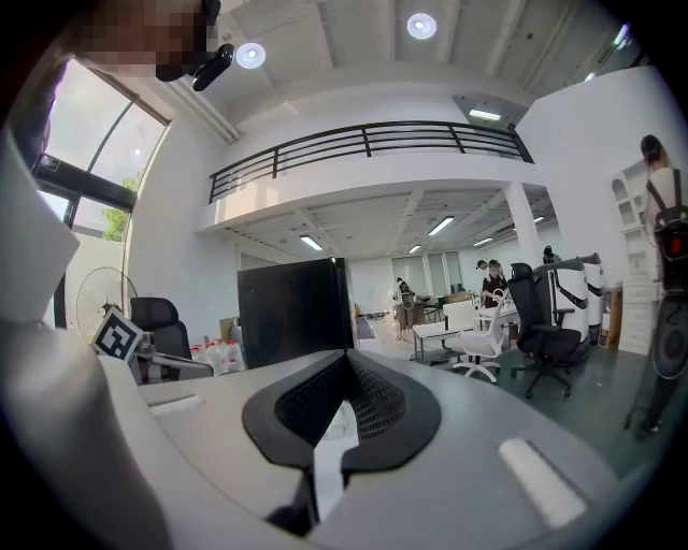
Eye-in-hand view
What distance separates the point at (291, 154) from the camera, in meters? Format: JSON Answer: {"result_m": 2.352}
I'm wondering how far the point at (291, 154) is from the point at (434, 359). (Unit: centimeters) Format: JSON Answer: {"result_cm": 375.4}
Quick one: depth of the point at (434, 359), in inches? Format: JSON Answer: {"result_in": 66.8}
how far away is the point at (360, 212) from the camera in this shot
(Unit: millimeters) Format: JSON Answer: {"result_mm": 3164}
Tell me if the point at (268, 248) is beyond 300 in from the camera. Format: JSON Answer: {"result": false}
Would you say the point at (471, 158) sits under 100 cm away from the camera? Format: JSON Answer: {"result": false}
